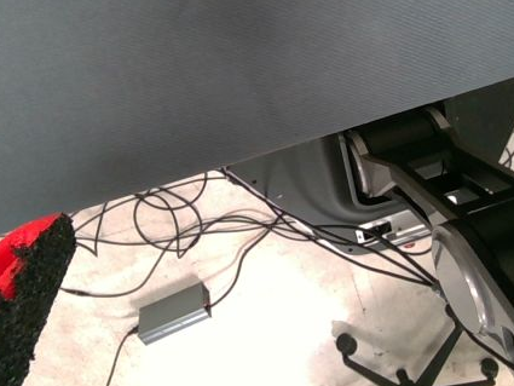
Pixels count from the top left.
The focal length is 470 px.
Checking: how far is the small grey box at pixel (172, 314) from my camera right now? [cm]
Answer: about 124.7 cm
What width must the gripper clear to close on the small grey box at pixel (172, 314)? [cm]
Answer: about 8.9 cm
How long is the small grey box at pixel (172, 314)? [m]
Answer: about 0.205 m
